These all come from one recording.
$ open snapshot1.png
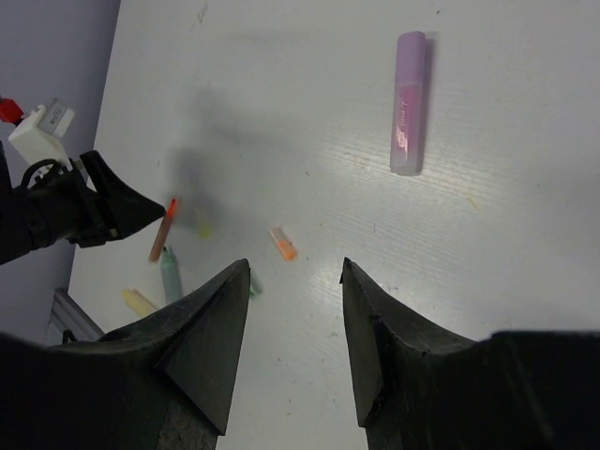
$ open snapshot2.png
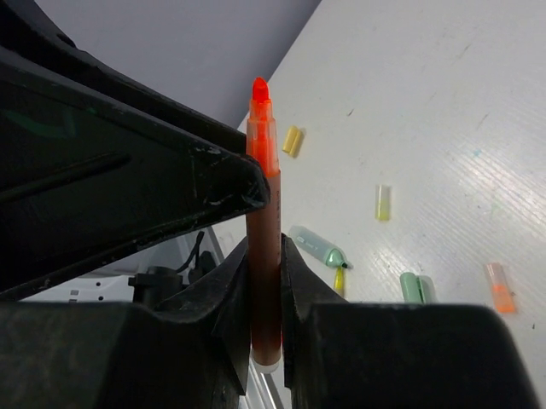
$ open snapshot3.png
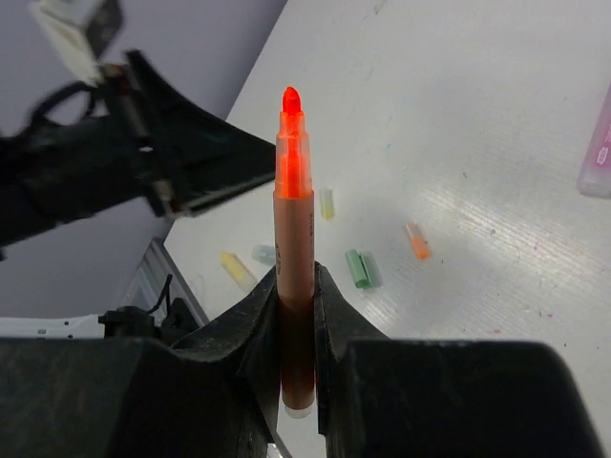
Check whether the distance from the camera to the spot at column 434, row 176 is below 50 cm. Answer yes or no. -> yes
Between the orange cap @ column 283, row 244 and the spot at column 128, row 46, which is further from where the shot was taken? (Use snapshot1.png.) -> the spot at column 128, row 46
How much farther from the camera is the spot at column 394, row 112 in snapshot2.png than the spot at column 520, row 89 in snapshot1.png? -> 12.3 cm
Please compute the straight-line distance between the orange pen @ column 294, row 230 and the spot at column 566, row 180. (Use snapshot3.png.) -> about 30.0 cm
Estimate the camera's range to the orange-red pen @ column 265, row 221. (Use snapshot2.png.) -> about 10.0 cm
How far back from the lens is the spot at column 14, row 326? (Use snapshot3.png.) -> about 42.5 cm
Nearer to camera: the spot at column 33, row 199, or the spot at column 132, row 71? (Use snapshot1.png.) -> the spot at column 33, row 199
